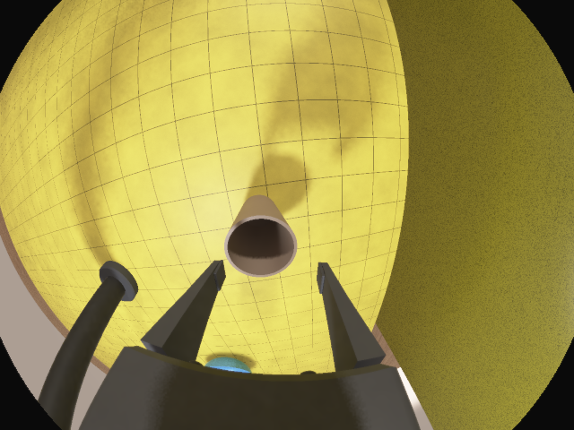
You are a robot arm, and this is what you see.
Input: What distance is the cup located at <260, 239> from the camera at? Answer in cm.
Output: Approximately 23.5 centimetres.
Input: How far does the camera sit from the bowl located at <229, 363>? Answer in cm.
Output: Depth: 35.5 centimetres.
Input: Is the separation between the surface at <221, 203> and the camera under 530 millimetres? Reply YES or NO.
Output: YES
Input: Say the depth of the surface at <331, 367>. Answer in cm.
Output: 51.4 centimetres, roughly.
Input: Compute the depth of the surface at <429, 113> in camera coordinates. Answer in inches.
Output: Roughly 16.1 inches.
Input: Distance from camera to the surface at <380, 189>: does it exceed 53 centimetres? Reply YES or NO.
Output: NO
